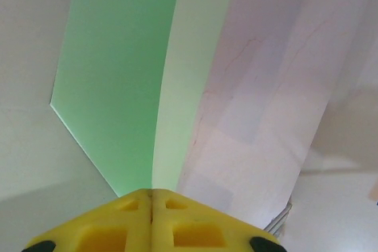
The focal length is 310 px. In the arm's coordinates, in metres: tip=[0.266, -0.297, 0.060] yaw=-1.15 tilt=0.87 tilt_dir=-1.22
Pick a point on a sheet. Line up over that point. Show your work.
Sheet: at (123, 57)
Spot straight below the gripper: (65, 147)
Error right in the image ≈ 0.029 m
Error up in the image ≈ 0.028 m
Image right, in the arm's axes = (cos(yaw), sin(yaw)) = (cos(-1.15), sin(-1.15)) = (0.408, -0.913)
Image up, in the arm's axes = (-sin(yaw), cos(yaw)) = (0.913, 0.408)
Move = error right × image right + error up × image up = 0.029 × (0.408, -0.913) + 0.028 × (0.913, 0.408) = (0.037, -0.015) m
Goal = tip + move = (0.266, -0.297) + (0.037, -0.015) = (0.303, -0.312) m
Length of the move = √(0.037² + (-0.015)²) = 0.040 m
Lined up already (within 0.02 m)? 0.040 ≥ 0.02, so no
